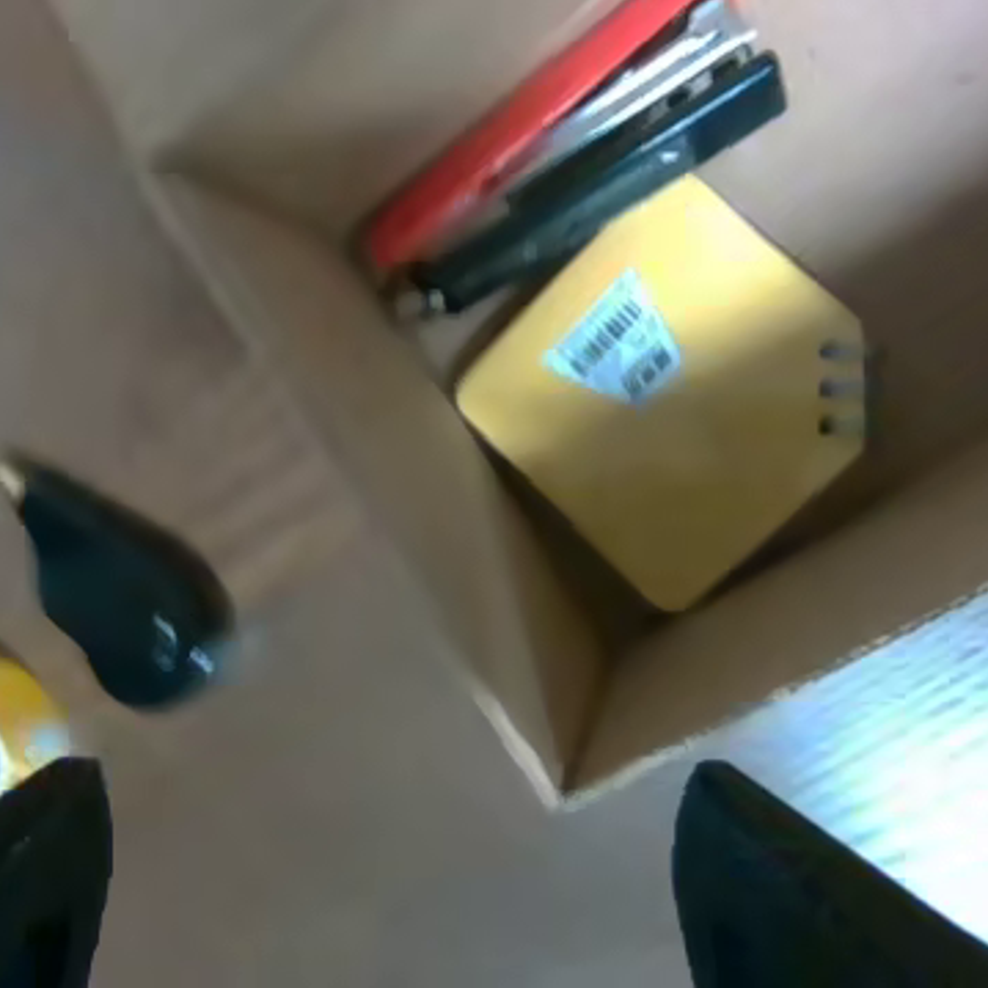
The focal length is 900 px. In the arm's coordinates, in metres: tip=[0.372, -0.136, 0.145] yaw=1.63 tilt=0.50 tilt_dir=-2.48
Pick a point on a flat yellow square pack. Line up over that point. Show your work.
Flat yellow square pack: pixel (667, 383)
Spot straight below the gripper: (468, 692)
Error right in the image ≈ 0.029 m
Error up in the image ≈ 0.054 m
Image right, in the arm's axes = (cos(yaw), sin(yaw)) = (cos(1.63), sin(1.63)) = (-0.059, 0.998)
Image up, in the arm's axes = (-sin(yaw), cos(yaw)) = (-0.998, -0.059)
Move = error right * image right + error up * image up = 0.029 * (-0.059, 0.998) + 0.054 * (-0.998, -0.059) = (-0.056, 0.026) m
Goal = tip + move = (0.372, -0.136) + (-0.056, 0.026) = (0.316, -0.110) m
Length of the move = sqrt((-0.056)^2 + 0.026^2) = 0.062 m
Already lined up (within 0.02 m)? 0.062 >= 0.02, so no
